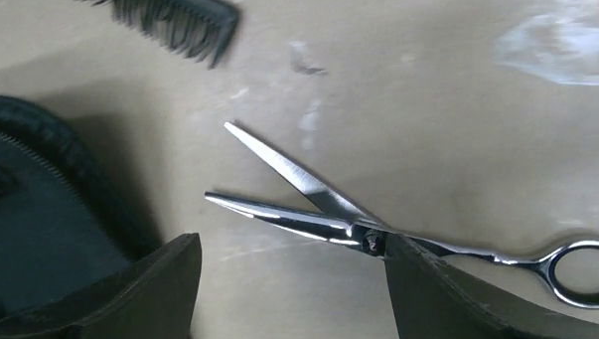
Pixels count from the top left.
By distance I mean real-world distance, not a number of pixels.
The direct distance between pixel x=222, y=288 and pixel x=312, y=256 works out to 0.048 m.
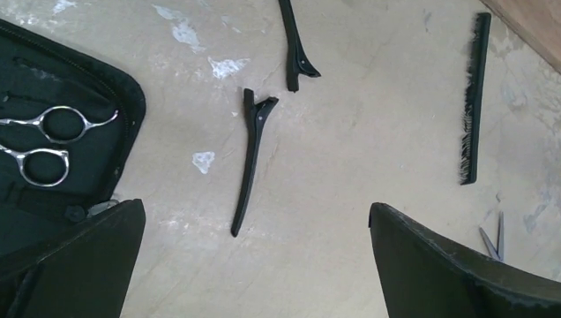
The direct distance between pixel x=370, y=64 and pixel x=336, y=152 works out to 0.081 m.
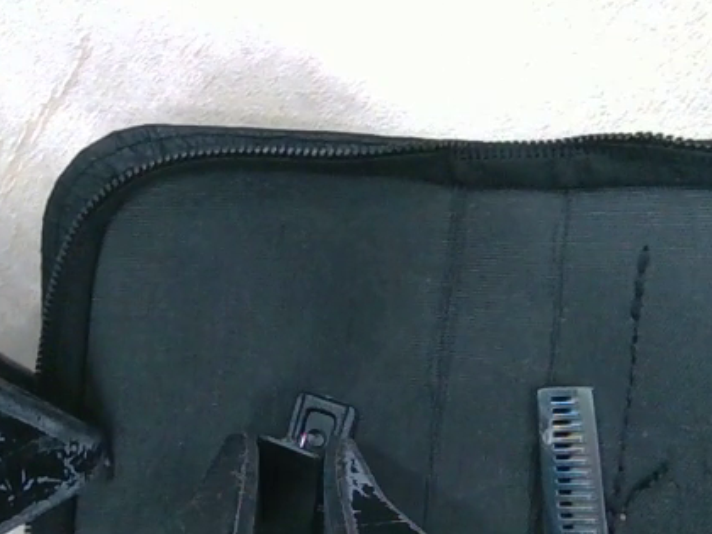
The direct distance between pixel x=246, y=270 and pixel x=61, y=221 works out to 0.042 m.
